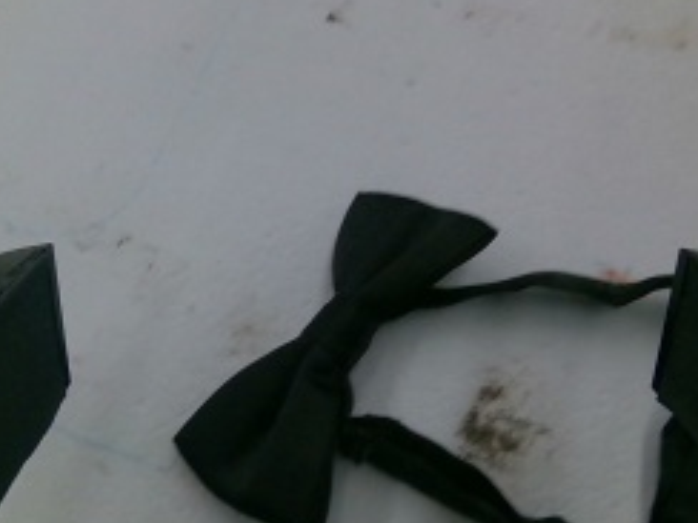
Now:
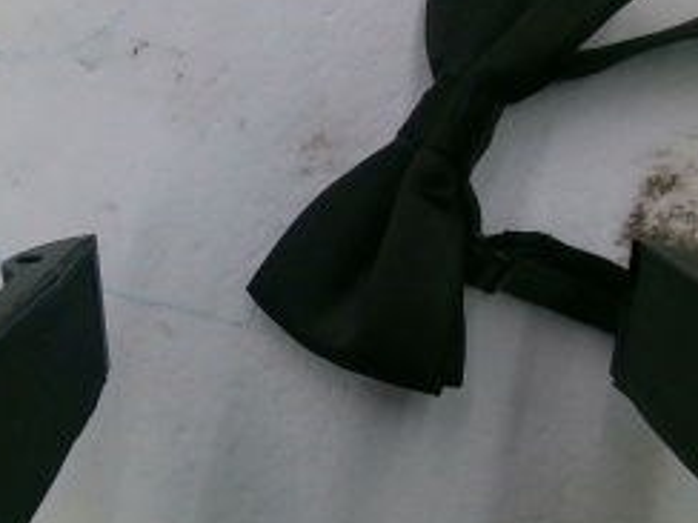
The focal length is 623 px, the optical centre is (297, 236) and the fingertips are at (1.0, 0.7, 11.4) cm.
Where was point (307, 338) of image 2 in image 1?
[214, 483]
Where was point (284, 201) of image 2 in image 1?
[213, 373]
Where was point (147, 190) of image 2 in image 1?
[108, 350]
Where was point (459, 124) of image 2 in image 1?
[344, 330]
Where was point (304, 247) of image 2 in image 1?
[222, 410]
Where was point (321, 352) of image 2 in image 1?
[224, 497]
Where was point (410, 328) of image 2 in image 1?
[291, 481]
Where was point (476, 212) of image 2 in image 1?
[350, 398]
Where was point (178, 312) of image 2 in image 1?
[115, 455]
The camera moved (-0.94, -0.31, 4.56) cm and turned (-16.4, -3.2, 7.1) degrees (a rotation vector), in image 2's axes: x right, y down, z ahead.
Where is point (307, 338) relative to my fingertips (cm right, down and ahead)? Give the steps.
Same point in image 1: (214, 483)
Lens distortion: small
Corrected for the turn = (214, 483) rotated by (16.4, 3.2, -7.1) degrees = (272, 298)
Disparity in y = 298 - 338 = -40 px
Pixels from centre = 298 - 236 = 62 px
Depth = (focal length · move down - pixels from centre · move ahead) / disparity = (623 · (-0.31) - 62 · 4.56) / (-40) = (-193.13 - 282.72) / (-40) = -475.85 / (-40) = 11.9 cm
Right of the camera = (x - centre x) · depth / focal length = (307 - 297) · 11.9 / 623 = 0.2 cm
Down from the camera = (y - centre y) · depth / focal length = (338 - 236) · 11.9 / 623 = 1.9 cm
From the fingertips = (right, down, depth) - fingertips = (0.2, 1.9, 11.9) - (1.0, 0.7, 11.4) = (-0.8, 1.2, 0.5) cm
Between the fingers? maybe
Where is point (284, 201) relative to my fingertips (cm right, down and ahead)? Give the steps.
Same point in image 1: (213, 373)
Lens distortion: small
Corrected for the turn = (213, 373) rotated by (16.4, 3.2, -7.1) degrees = (256, 200)
Disparity in x = 256 - 284 = -28 px
Pixels from centre = 256 - 297 = -41 px
Depth = (focal length · move right - pixels from centre · move ahead) / disparity = (623 · (-0.94) - (-41) · 4.56) / (-28) = (-585.62 - (-186.96)) / (-28) = -398.66 / (-28) = 14.2 cm
Right of the camera = (x - centre x) · depth / focal length = (284 - 297) · 14.2 / 623 = -0.3 cm
Down from the camera = (y - centre y) · depth / focal length = (201 - 236) · 14.2 / 623 = -0.8 cm
From the fingertips = (right, down, depth) - fingertips = (-0.3, -0.8, 14.2) - (1.0, 0.7, 11.4) = (-1.3, -1.5, 2.8) cm
Between the fingers? no
